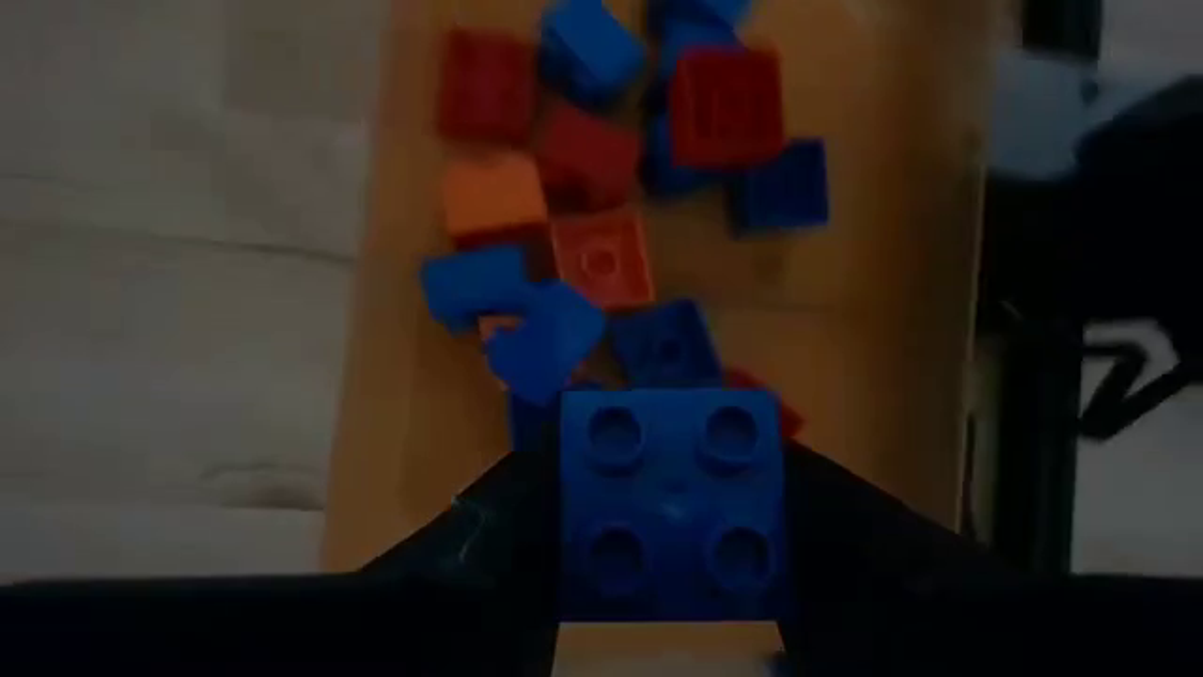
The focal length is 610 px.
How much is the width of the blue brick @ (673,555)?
3.0 cm
